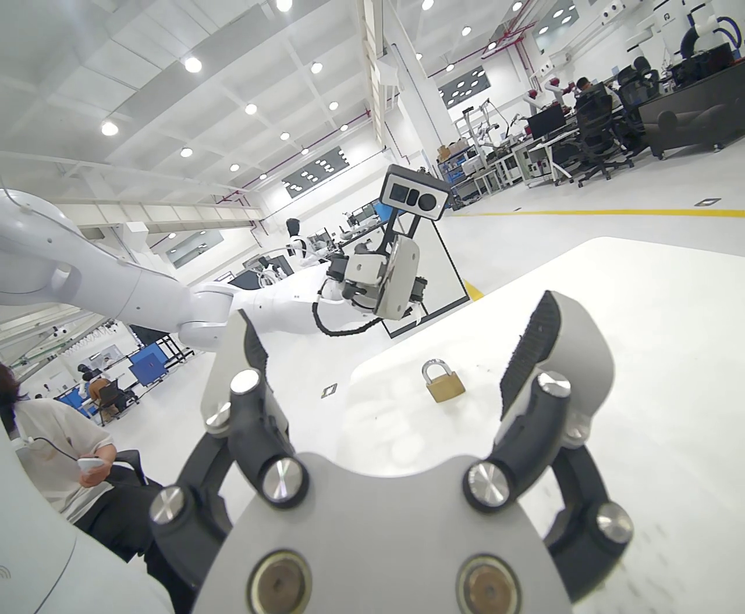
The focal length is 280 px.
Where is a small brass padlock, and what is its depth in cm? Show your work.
Pixel: (444, 382)
Opposite edges: (426, 387), (454, 372)
Size in the image = √((454 - 426)² + (387 - 372)²) = 32 px
Real size ≈ 4.4 cm
Depth = focal length × real size / size in the image = 280 × 4.4 / 32 = 38.5 cm
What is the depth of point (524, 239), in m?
2.819
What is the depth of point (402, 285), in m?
0.232
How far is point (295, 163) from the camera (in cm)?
578.9
